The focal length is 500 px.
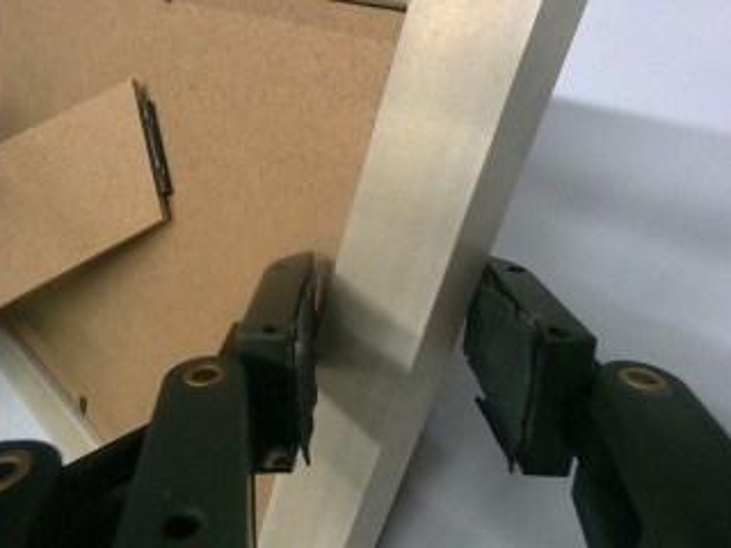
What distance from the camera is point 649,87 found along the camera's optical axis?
0.187m

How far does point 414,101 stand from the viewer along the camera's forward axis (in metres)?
0.082

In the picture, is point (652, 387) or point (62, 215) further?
point (62, 215)

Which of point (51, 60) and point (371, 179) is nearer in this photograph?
point (371, 179)

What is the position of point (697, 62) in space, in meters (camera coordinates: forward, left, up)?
(0.184, -0.121, 0.077)

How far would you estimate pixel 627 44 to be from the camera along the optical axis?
0.649 ft

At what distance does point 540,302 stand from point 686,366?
92 mm

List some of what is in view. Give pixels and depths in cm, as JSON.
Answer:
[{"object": "pale rail", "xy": [453, 172], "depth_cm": 8.0}]

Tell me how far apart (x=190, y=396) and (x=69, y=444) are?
175mm

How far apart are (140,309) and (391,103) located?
130mm

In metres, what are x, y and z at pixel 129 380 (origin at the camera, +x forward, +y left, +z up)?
(0.181, 0.088, -0.040)

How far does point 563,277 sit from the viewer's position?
168 millimetres

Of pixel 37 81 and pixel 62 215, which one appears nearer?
pixel 62 215

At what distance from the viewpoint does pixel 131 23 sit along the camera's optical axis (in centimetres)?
16.6

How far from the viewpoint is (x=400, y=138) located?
0.275ft

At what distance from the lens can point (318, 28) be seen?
102mm

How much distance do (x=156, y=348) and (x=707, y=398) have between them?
17.0 cm

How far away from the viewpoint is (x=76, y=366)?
203mm
